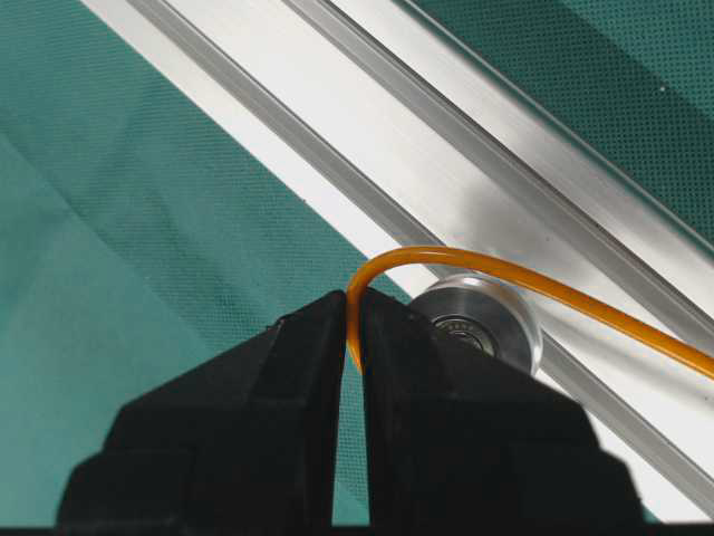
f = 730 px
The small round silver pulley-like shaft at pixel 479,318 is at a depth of 15 cm.
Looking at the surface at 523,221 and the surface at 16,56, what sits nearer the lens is the surface at 523,221.
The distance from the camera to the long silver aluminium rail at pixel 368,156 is 20 cm.
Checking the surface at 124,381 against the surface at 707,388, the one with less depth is the surface at 707,388.
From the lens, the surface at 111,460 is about 7 cm away.
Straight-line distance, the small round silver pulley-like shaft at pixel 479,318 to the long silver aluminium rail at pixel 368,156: 7 cm.
